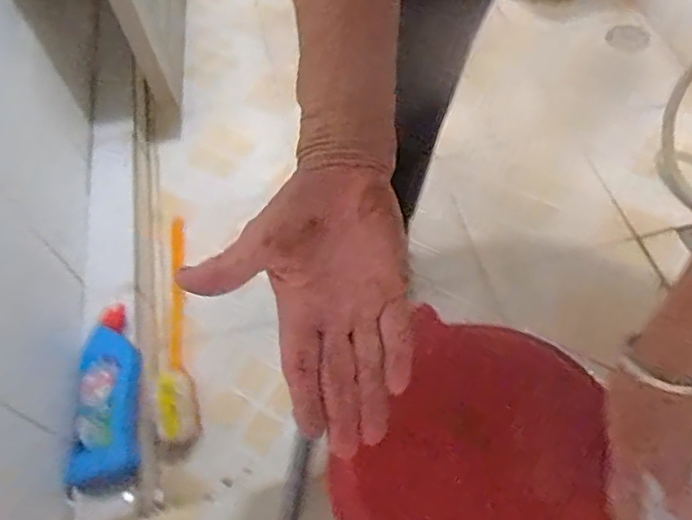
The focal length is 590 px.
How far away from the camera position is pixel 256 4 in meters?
1.318

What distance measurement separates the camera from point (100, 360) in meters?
0.786

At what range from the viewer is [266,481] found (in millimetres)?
805

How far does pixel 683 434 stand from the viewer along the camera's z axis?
0.410 m

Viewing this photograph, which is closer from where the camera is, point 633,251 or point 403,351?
point 403,351

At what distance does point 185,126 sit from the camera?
114.1cm

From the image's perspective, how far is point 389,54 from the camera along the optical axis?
0.353m

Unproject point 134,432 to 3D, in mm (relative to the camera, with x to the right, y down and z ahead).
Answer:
(-278, 227, 775)

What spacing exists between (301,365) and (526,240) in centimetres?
75.8

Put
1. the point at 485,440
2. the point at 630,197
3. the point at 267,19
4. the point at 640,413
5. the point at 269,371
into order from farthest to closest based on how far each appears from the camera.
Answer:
the point at 267,19 → the point at 630,197 → the point at 269,371 → the point at 485,440 → the point at 640,413

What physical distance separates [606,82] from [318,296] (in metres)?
0.997

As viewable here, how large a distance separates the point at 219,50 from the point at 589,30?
74.8 centimetres

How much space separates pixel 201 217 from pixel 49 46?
0.398m

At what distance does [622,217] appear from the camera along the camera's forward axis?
1.007 meters

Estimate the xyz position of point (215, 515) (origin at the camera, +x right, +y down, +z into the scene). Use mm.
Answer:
(-170, 333, 769)

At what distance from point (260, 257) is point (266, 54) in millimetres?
1026

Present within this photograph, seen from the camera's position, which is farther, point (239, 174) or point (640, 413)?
point (239, 174)

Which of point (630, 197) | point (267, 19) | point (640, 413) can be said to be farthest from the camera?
point (267, 19)

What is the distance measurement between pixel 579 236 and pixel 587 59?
378 millimetres

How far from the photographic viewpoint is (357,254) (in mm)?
347

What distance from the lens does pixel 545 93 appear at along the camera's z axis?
3.688ft

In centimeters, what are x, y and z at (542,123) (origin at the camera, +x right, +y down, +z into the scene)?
(36.7, -25.5, 110.1)

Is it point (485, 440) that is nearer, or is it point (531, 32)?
point (485, 440)
